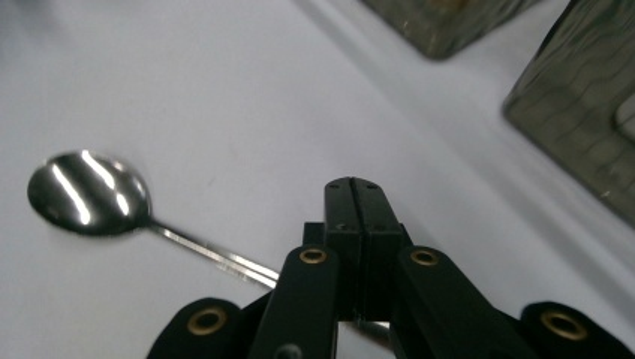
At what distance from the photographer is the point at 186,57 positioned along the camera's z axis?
0.619 feet

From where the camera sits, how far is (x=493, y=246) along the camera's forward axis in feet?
0.425

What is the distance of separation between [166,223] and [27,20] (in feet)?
0.629

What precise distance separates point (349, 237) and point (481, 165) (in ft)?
0.318

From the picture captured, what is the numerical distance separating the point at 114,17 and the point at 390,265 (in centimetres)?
23.7

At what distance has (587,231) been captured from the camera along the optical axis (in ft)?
0.423

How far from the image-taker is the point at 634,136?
0.369 feet

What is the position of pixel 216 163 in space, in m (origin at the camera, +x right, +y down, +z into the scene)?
(-0.049, -0.008, 0.157)

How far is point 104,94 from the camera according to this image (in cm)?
18.2

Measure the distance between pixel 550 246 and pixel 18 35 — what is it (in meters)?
0.322

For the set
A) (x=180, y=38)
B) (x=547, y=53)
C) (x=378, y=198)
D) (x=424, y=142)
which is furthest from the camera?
(x=180, y=38)

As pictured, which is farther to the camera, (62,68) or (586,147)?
(62,68)

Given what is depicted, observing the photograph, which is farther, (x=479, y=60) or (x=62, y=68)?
(x=62, y=68)

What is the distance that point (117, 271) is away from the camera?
0.139 m

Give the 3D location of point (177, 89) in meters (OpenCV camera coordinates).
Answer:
(-0.077, -0.050, 0.179)

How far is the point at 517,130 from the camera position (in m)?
0.150

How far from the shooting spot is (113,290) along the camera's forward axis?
136mm
